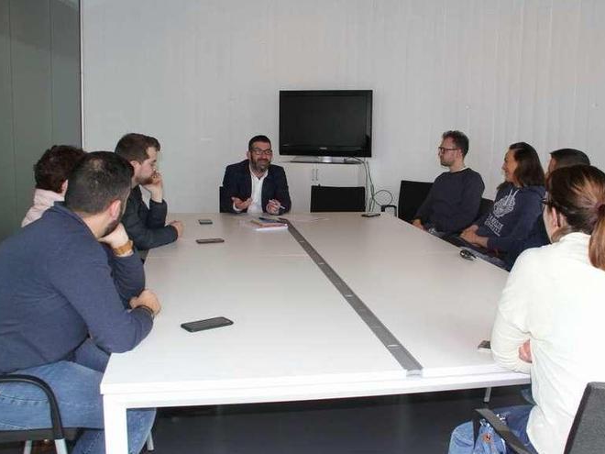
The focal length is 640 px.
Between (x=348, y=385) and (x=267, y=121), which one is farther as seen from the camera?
(x=267, y=121)

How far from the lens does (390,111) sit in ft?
22.5

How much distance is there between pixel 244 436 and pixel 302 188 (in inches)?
158

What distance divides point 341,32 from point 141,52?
7.02 ft

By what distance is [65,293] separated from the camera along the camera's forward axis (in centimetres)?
185

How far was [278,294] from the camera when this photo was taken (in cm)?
254

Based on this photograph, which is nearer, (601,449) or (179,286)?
(601,449)

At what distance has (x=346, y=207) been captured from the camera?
5939 millimetres

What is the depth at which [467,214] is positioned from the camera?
4859 millimetres

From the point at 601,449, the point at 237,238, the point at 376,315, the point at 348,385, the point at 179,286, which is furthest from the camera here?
the point at 237,238

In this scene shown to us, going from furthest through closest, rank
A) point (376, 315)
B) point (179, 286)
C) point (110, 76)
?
point (110, 76) > point (179, 286) > point (376, 315)

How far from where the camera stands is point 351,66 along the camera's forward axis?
685 centimetres

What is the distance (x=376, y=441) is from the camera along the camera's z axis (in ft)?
9.01

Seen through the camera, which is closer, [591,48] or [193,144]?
[591,48]

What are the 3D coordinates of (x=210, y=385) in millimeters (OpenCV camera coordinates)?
(-236, 408, 1655)

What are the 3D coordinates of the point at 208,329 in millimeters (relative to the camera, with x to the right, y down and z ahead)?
(-301, 331, 2072)

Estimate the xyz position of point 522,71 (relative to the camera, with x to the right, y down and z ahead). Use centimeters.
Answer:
(217, -154, 616)

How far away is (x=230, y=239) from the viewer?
385cm

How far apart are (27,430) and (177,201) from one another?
5.31 m

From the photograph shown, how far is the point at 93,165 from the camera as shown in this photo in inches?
79.7

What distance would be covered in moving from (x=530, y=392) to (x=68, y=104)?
17.6 feet

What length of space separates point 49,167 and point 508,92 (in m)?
4.80

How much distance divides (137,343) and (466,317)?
43.4 inches
